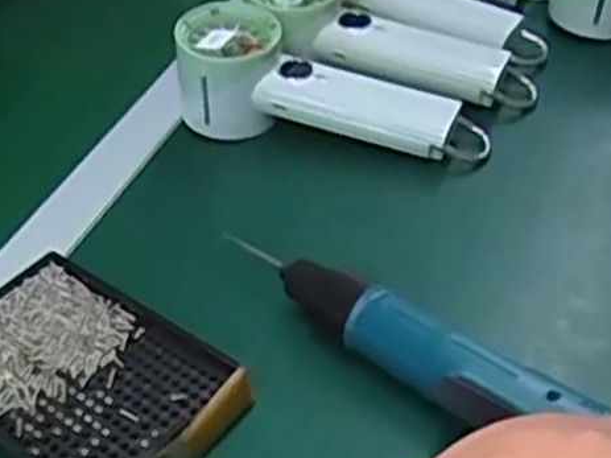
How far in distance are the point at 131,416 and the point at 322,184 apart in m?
0.199

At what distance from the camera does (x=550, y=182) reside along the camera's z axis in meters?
0.495

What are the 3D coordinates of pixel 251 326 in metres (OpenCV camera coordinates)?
(-0.027, 0.049, 0.466)

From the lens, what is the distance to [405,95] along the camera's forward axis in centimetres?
54.5

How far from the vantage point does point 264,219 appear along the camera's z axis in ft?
1.857

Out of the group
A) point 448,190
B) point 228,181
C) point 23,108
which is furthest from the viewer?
point 23,108

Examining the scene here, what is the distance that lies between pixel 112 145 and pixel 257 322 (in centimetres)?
18.4

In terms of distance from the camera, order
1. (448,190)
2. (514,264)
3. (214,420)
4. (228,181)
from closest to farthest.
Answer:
(214,420)
(514,264)
(448,190)
(228,181)

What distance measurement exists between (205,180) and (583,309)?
253 mm

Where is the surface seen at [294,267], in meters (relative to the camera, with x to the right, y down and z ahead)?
(-0.005, 0.019, 0.449)

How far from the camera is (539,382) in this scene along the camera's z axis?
36.6cm

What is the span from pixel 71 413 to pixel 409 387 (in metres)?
0.148

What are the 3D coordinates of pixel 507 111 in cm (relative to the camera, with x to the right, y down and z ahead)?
(12.3, -7.1, 55.7)

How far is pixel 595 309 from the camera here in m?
0.434

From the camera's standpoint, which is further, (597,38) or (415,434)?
(597,38)

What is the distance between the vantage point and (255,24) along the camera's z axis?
1.842 ft

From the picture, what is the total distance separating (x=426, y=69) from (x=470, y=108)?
1.53 inches

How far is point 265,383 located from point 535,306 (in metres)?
0.134

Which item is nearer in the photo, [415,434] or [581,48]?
[415,434]

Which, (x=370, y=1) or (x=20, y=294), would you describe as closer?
(x=20, y=294)

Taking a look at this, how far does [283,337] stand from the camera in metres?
0.445

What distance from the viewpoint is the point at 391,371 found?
404mm

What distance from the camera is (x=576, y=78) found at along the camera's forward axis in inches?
22.51
